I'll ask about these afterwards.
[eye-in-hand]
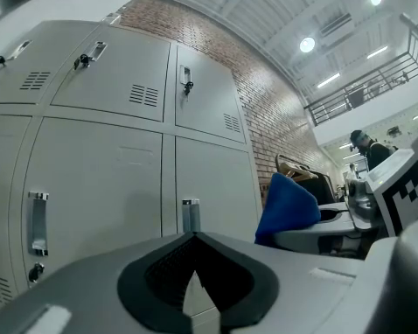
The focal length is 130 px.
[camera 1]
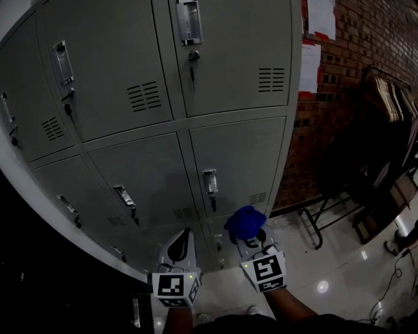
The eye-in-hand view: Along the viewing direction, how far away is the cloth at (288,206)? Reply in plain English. The distance from the camera to the cloth at (288,206) is 140 millimeters.
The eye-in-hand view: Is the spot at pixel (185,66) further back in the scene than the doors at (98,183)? yep
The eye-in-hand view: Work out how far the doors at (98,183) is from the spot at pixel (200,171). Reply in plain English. Taking depth into account, the doors at (98,183) and the spot at pixel (200,171) are 215 millimeters apart.
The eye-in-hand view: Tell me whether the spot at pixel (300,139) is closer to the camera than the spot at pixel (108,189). nope
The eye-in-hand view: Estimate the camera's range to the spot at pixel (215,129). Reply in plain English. The picture puts the spot at pixel (215,129) at a depth of 389 millimeters.
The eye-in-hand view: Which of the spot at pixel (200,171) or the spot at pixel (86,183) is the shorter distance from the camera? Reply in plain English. The spot at pixel (200,171) and the spot at pixel (86,183) differ in depth, and the closer of them is the spot at pixel (86,183).
